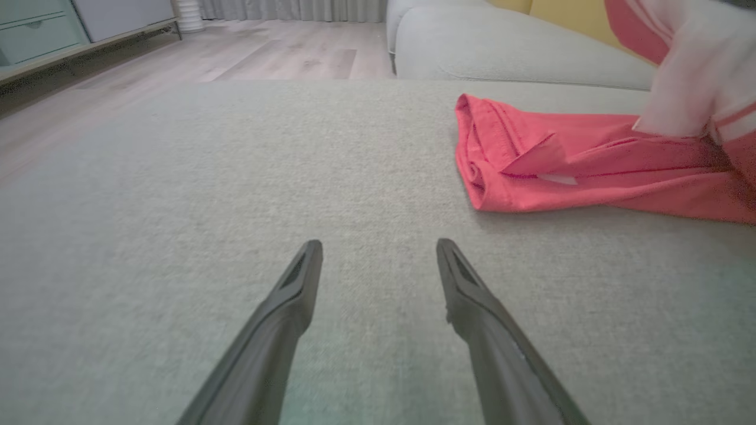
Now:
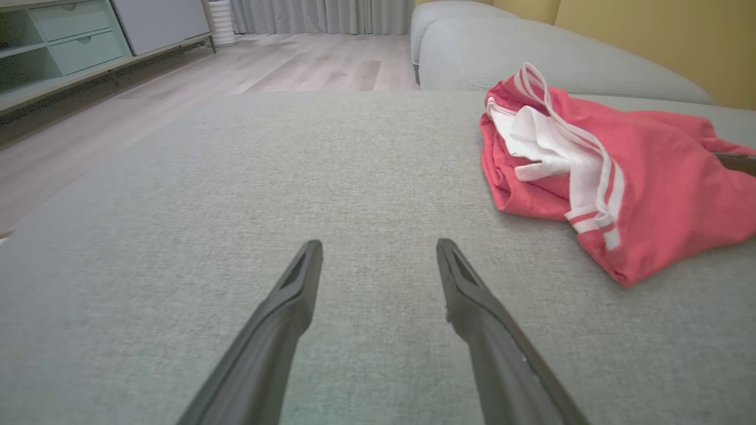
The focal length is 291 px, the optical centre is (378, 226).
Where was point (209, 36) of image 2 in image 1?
[174, 21]
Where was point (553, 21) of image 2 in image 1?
[528, 10]
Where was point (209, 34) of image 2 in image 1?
[174, 20]
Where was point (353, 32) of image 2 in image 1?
[328, 19]
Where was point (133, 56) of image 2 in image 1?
[91, 43]
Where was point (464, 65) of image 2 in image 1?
[440, 54]
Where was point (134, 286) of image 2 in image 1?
[57, 309]
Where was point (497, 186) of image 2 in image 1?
[472, 182]
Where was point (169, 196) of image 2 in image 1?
[106, 199]
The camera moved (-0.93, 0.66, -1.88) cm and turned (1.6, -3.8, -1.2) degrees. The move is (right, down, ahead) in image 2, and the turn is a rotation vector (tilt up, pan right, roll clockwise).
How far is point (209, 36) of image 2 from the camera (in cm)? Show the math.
Same point in image 1: (174, 21)
Lens distortion: too large to triangulate
Depth ≈ 237.6 cm
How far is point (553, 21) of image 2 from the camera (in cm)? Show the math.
Same point in image 1: (528, 10)
Lens distortion: too large to triangulate
Depth ≈ 133.8 cm
